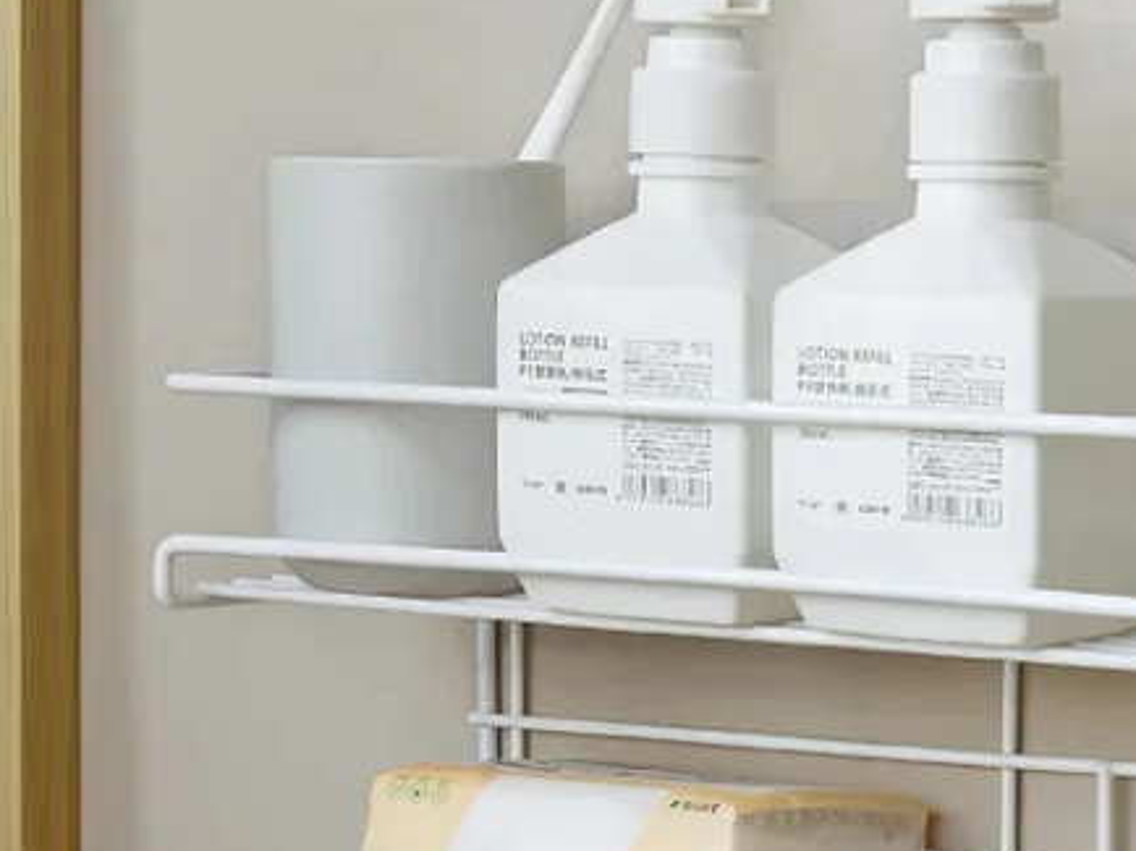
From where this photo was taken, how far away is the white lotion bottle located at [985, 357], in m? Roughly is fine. That's 1.07 m.
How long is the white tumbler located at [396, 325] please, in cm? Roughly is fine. Around 11 cm long.
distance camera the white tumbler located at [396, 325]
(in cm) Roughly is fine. It's roughly 117 cm from the lens.
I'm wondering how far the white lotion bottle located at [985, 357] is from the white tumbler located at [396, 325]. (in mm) Around 185 mm.
